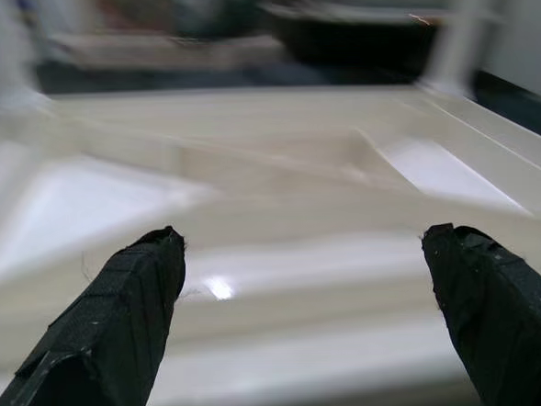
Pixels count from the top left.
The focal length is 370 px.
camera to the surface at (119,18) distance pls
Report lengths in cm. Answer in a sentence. The surface at (119,18) sits about 91.6 centimeters away.
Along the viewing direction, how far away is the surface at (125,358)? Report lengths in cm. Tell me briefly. Looks like 6.9 centimeters.
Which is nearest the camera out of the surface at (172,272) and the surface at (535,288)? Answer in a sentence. The surface at (535,288) is closer to the camera.
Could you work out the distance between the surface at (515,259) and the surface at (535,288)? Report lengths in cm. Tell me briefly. Roughly 1.1 centimeters in a straight line.
